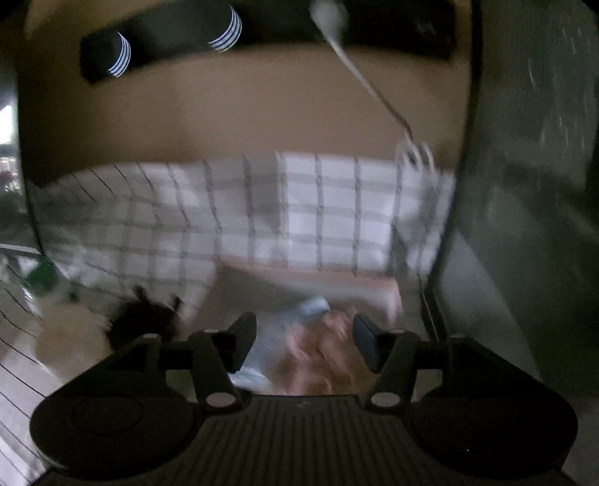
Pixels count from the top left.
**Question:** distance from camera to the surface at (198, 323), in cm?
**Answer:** Estimated at 24.0 cm.

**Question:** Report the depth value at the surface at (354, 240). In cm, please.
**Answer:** Roughly 35.0 cm.

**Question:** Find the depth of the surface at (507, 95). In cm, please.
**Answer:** Its depth is about 15.0 cm.

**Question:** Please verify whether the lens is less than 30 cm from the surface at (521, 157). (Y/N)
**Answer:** Y

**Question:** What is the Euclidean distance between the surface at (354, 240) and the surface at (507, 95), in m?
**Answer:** Roughly 0.247 m.

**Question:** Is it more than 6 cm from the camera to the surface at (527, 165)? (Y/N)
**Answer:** Y

